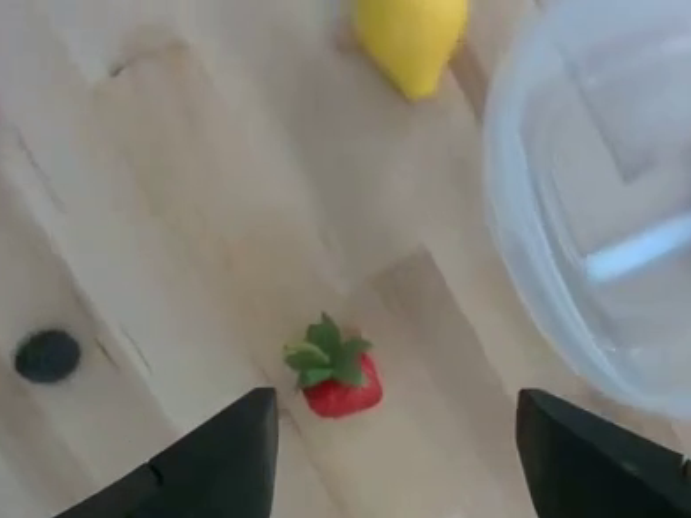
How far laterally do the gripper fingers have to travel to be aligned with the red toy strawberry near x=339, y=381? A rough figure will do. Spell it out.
left two centimetres
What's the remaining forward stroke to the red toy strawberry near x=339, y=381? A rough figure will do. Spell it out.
ten centimetres
